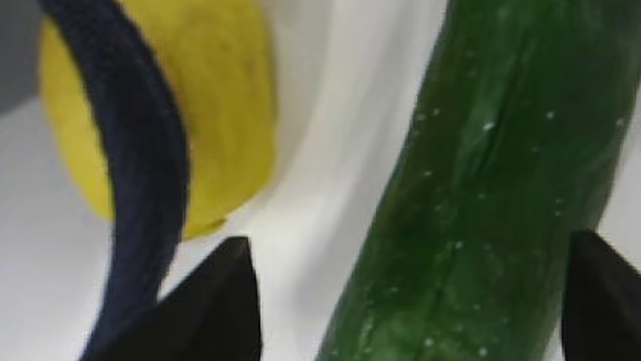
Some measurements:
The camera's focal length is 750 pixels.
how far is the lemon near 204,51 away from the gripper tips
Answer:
Something like 9.4 centimetres.
